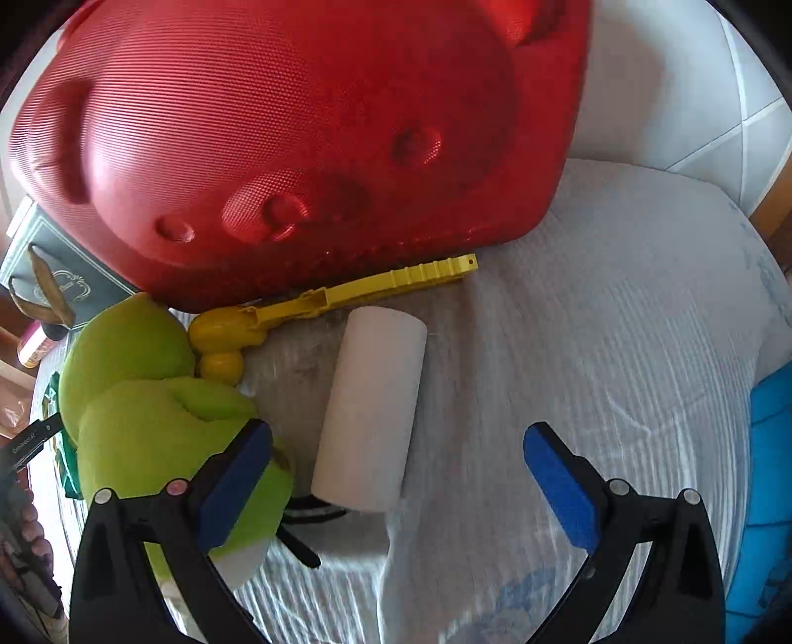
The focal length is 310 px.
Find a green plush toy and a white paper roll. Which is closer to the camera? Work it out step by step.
Green plush toy: at (144, 423), depth ≈ 10.2 cm
White paper roll: at (367, 430), depth ≈ 13.8 cm
Comparison: 10.2 < 13.8
Closer to the camera: green plush toy
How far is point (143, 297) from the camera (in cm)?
15.0
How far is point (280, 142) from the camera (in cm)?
8.0
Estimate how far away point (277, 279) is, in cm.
16.6
